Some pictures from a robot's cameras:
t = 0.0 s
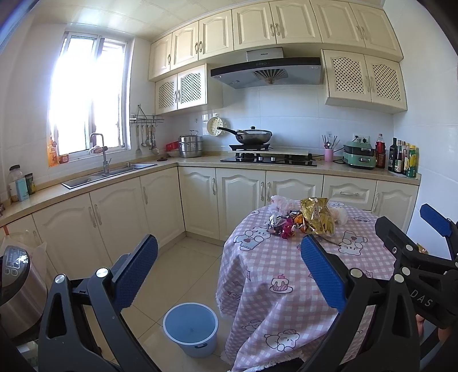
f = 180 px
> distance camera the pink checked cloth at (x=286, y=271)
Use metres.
0.344 meters.
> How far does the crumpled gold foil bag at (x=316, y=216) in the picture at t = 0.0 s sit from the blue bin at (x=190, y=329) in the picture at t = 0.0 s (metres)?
0.864 meters.
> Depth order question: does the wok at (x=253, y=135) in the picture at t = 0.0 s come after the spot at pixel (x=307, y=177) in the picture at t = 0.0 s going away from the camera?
Yes.
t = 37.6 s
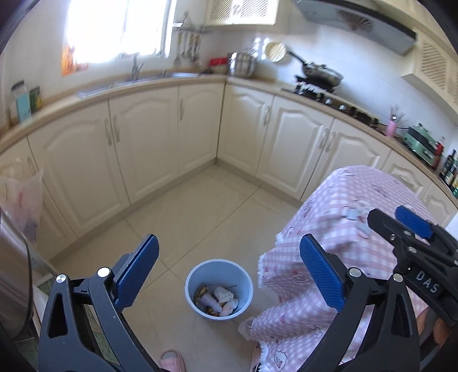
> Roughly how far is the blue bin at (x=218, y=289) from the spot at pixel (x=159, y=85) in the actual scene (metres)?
1.073 meters.
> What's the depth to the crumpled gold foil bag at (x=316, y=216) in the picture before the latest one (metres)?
0.454 meters.
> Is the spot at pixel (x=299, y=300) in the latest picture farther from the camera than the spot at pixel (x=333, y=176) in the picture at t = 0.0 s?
No.
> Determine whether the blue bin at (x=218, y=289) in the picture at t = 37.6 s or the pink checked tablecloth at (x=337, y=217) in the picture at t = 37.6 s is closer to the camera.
The pink checked tablecloth.
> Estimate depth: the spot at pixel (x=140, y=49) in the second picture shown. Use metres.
1.085 meters.
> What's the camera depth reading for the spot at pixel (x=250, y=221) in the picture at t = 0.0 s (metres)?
0.595 meters.
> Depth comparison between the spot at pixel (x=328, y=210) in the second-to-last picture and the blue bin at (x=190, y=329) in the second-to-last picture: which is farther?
The blue bin at (x=190, y=329) in the second-to-last picture.
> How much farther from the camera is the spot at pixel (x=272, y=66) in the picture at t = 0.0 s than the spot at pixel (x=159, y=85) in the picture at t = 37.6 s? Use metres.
0.297 meters.
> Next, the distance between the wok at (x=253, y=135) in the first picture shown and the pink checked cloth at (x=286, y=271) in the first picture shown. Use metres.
1.253 meters.
